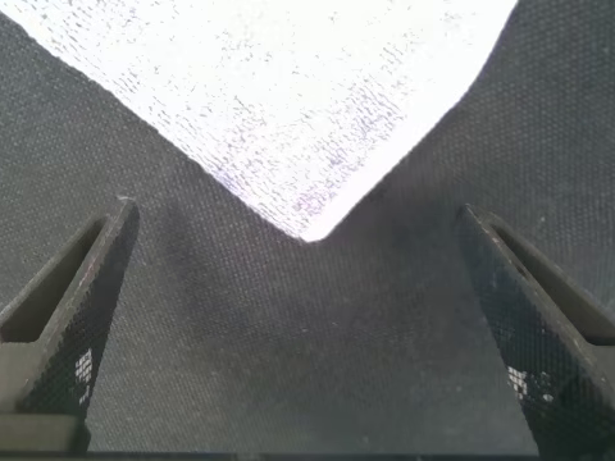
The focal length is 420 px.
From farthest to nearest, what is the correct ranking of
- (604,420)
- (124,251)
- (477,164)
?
(477,164)
(124,251)
(604,420)

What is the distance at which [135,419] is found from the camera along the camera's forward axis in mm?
171

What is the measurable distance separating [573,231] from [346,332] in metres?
0.088

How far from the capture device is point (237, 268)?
149 mm

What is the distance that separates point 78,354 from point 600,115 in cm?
16.4

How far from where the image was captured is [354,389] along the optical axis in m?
0.174

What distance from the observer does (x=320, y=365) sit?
6.62 inches

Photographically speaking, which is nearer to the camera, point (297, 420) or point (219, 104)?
point (219, 104)

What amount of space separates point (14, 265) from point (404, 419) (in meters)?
0.168

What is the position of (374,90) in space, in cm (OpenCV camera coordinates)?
(2.0, -4.2, 12.7)

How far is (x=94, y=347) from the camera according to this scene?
8.9 centimetres

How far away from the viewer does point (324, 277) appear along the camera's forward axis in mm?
154

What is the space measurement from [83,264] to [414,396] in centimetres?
14.2

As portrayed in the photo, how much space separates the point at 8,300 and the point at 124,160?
0.075m

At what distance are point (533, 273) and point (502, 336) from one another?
17 millimetres

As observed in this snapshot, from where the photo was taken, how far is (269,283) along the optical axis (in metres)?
0.153

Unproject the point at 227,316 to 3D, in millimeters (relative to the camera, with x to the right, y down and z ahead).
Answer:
(-31, 33, 156)

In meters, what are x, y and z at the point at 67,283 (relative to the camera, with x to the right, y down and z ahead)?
(-0.055, 0.012, 0.089)

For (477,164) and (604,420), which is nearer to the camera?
(604,420)

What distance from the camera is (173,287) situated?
0.150 metres

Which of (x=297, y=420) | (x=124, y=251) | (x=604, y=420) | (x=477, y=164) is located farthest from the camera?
(x=297, y=420)

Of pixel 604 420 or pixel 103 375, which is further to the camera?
pixel 103 375

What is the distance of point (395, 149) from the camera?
0.134m
